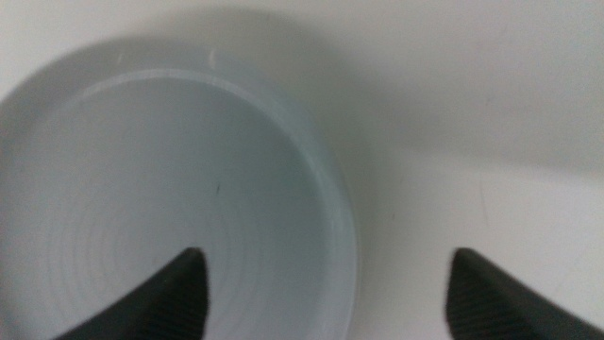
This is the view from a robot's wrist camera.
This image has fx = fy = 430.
**Question:** What's the distance between the gripper's fingertips and the grey bowl at (x=161, y=197)?
**Answer:** approx. 96 millimeters

